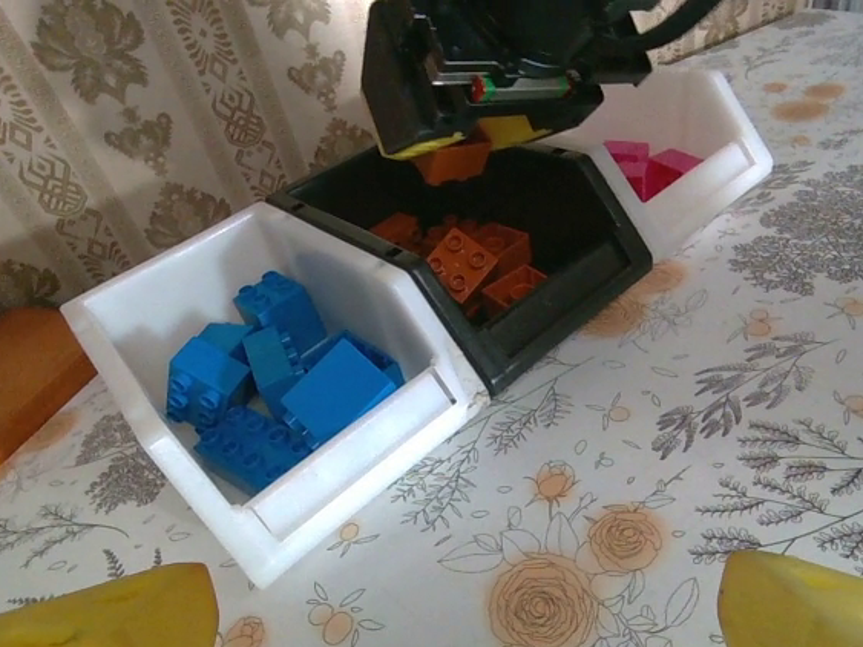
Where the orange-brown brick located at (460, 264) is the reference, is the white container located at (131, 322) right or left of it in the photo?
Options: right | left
left
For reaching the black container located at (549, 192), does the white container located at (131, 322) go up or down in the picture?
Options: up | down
up
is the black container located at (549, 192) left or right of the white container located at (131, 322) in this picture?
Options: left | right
right
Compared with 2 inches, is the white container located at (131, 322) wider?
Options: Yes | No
Yes
